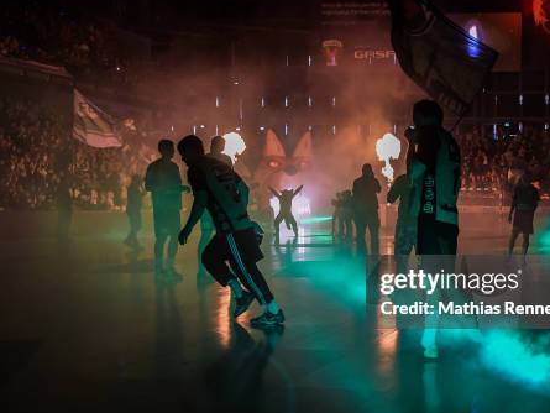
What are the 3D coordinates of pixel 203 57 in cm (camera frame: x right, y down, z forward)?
(-311, -646, 3526)

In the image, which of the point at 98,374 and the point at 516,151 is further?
the point at 516,151

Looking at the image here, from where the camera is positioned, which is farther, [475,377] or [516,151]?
[516,151]

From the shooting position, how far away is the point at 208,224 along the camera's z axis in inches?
436

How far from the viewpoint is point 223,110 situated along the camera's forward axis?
35034 millimetres

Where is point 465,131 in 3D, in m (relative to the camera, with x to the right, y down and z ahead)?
(8.35, -3.28, 35.29)

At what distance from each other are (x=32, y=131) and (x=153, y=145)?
7.70 meters

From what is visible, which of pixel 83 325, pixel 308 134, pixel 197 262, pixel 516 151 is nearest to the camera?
pixel 83 325

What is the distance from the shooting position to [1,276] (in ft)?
37.5

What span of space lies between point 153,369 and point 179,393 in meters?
0.73

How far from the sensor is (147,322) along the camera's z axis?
7586 millimetres

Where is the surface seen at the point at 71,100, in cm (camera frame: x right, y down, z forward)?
(-572, -297, 2292)

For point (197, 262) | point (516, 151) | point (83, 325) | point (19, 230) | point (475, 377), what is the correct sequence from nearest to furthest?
point (475, 377) < point (83, 325) < point (197, 262) < point (19, 230) < point (516, 151)

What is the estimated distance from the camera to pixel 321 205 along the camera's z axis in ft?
116

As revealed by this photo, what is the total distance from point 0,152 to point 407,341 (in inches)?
550

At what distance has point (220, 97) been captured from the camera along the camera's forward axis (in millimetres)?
35823

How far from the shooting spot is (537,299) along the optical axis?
856 cm

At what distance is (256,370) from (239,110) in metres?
32.2

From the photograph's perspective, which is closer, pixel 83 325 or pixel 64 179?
pixel 83 325

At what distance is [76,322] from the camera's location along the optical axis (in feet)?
24.8

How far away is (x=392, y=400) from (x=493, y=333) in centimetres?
249

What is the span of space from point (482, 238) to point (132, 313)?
13.4m

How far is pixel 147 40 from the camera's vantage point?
32.0 m
